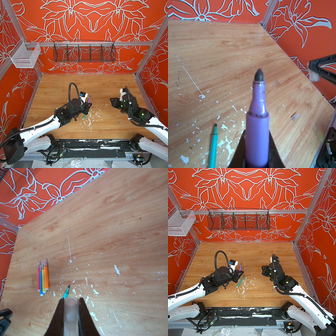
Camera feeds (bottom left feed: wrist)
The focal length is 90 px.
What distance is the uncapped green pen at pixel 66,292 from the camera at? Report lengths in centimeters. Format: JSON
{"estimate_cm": 33.4}
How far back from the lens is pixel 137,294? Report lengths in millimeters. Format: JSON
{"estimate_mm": 254}
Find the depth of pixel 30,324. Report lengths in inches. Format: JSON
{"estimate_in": 15.1}
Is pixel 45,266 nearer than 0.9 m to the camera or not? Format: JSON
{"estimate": true}
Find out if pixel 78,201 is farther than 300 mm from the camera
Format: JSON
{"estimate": true}
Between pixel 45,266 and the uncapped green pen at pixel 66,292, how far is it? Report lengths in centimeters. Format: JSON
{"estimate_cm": 16.7}
